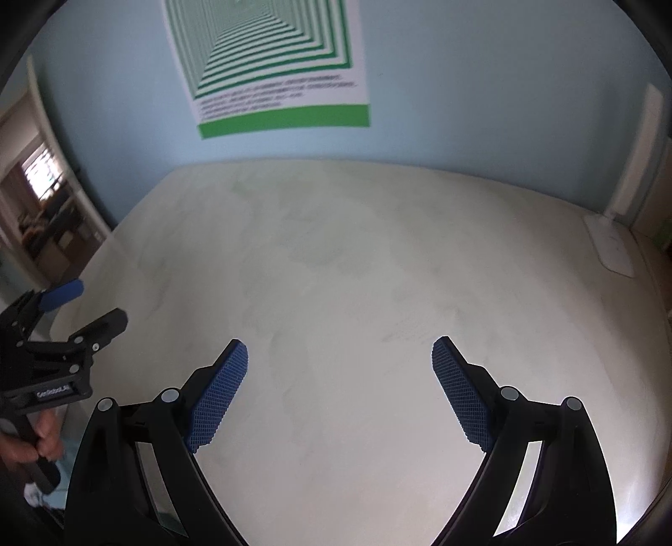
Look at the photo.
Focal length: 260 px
In the comparison between point (338,346) and point (528,132), the closer to the camera is point (338,346).
The real-world distance between point (403,145) and point (466,161) is approximately 13 cm.
In this photo, of point (466,161) and point (389,383), the more distant one is point (466,161).
The z-distance from the camera to point (403,145) is 46 cm.
Measured from the camera, point (429,190) is 43 cm away.
Point (294,293) has a depth from the camera of 32 cm.
In the real scene, point (528,132) and point (429,190) are separated by 25 cm, point to point.
